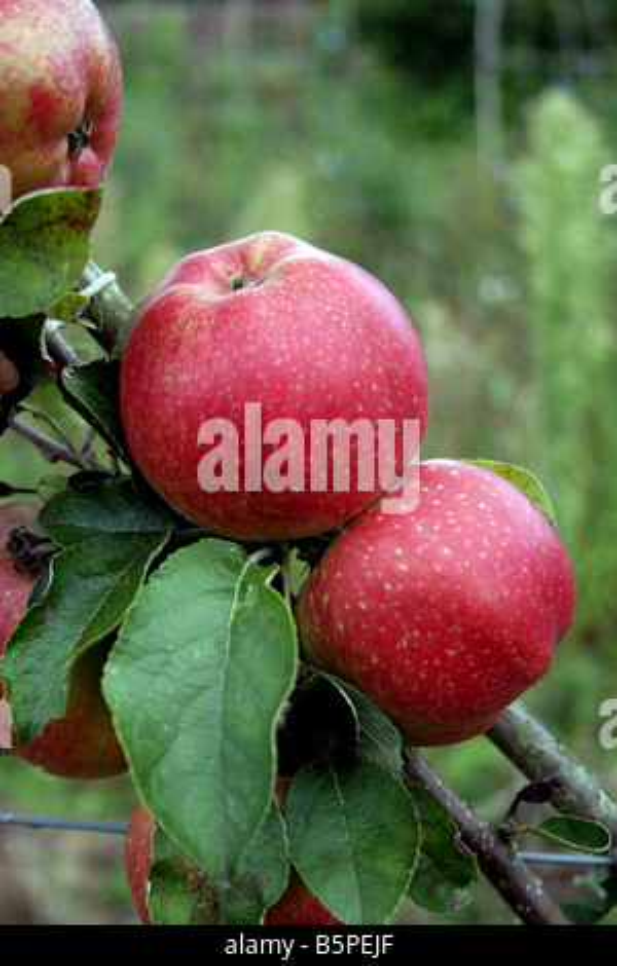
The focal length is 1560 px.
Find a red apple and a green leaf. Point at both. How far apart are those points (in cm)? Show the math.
Red apple: at (270, 389), depth ≈ 40.6 cm
Green leaf: at (202, 695), depth ≈ 37.1 cm
Gap across the image ≈ 7.7 cm
Depth gap = 40.6 − 37.1 = 3.5 cm
Total distance = √(gap across the image² + depth gap²) = √(7.7² + 3.5²) = 8.5 cm
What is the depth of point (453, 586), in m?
0.421
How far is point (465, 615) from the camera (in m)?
0.420
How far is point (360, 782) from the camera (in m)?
0.422
